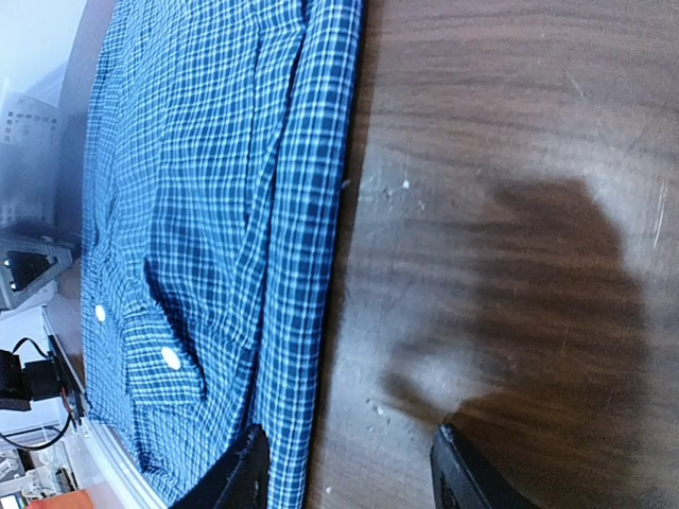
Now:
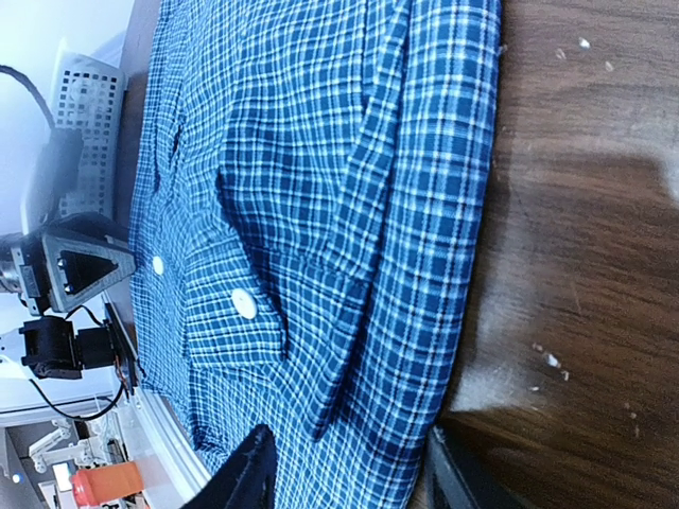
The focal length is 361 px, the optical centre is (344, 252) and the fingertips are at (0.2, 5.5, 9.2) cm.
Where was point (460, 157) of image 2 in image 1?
[304, 275]
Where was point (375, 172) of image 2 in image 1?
[253, 275]
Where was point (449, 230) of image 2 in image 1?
[298, 324]
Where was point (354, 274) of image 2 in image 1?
[244, 345]
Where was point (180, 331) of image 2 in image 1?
[122, 372]
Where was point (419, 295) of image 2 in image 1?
[283, 365]
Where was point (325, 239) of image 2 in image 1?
[225, 315]
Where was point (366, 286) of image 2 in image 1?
[253, 353]
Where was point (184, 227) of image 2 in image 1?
[121, 286]
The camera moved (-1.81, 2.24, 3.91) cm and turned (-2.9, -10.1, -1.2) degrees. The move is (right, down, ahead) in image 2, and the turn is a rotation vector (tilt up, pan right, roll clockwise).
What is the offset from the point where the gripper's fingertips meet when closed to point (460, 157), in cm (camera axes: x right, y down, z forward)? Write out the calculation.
In image 1: (304, 275)
Lens distortion: small
With the camera's turn undone = (304, 275) rotated by (2.9, 10.1, 1.2) degrees = (368, 256)
Disparity in y = 256 - 157 = 99 px
Pixels from centre = 256 - 252 = 4 px
Depth = (focal length · move down - pixels from centre · move ahead) / disparity = (361 · 2.24 - 4 · 3.91) / 99 = (808.64 - 15.64) / 99 = 793 / 99 = 8.0 cm
Right of the camera ≈ 2.7 cm
Down from the camera ≈ -2.2 cm
Offset = (right, down, depth) - fingertips = (2.7, -2.2, 8.0) - (0.2, 5.5, 9.2) = (2.5, -7.7, -1.2) cm
If I closed now, would that point be between the fingertips? no
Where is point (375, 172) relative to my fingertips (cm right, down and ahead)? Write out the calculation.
In image 1: (253, 275)
Lens distortion: small
With the camera's turn undone = (253, 275) rotated by (2.9, 10.1, 1.2) degrees = (318, 255)
Disparity in y = 255 - 172 = 83 px
Pixels from centre = 255 - 252 = 3 px
Depth = (focal length · move down - pixels from centre · move ahead) / disparity = (361 · 2.24 - 3 · 3.91) / 83 = (808.64 - 11.73) / 83 = 796.91 / 83 = 9.6 cm
Right of the camera = (x - centre x) · depth / focal length = (375 - 344) · 9.6 / 361 = 0.8 cm
Down from the camera = (y - centre y) · depth / focal length = (172 - 252) · 9.6 / 361 = -2.1 cm
Offset = (right, down, depth) - fingertips = (0.8, -2.1, 9.6) - (0.2, 5.5, 9.2) = (0.6, -7.6, 0.4) cm
If I closed now, would that point be between the fingertips? no
